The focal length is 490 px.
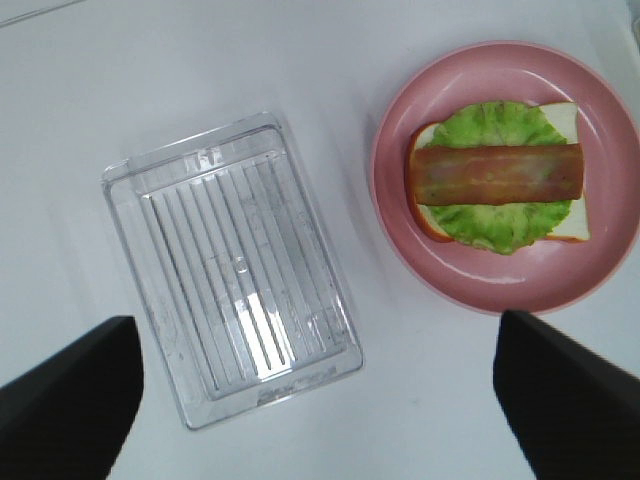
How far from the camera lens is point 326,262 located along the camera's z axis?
39.5 centimetres

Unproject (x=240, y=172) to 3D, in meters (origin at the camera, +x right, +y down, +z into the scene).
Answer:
(-0.063, -0.037, 0.399)

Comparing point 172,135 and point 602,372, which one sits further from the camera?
point 172,135

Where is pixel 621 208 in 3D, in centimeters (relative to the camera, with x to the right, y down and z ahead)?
(23.3, -0.7, 38.2)

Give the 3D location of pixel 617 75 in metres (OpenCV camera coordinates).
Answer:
(0.246, -0.117, 0.410)

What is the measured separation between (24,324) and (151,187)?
0.144m

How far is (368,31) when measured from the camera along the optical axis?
1.341ft

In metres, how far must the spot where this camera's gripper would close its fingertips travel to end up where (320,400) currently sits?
0.289

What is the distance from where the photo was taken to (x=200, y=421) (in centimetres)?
38.4

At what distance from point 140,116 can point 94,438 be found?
13.52 inches

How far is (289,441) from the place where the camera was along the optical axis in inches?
15.13

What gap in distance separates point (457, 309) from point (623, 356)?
135mm

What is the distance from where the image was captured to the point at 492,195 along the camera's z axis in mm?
369

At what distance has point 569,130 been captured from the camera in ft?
1.237

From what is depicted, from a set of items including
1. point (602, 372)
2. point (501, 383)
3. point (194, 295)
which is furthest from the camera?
point (194, 295)

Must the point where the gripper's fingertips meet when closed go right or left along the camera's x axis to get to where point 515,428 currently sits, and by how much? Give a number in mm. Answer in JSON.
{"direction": "right", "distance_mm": 44}

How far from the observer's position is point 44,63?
15.83 inches

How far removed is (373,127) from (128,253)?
8.70 inches

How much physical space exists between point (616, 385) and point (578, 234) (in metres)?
0.327

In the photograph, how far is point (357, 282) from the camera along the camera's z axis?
39.5 cm

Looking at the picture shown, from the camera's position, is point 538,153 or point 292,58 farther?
point 292,58

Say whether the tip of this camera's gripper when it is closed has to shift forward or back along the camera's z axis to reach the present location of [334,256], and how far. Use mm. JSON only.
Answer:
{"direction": "forward", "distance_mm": 275}

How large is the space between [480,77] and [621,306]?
0.214 meters

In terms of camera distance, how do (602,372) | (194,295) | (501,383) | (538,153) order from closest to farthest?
1. (602,372)
2. (501,383)
3. (538,153)
4. (194,295)

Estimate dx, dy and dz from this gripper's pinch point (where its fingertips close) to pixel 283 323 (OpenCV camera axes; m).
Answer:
(-0.027, 0.052, 0.270)

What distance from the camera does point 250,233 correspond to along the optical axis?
39.6cm

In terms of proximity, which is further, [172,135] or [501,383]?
[172,135]
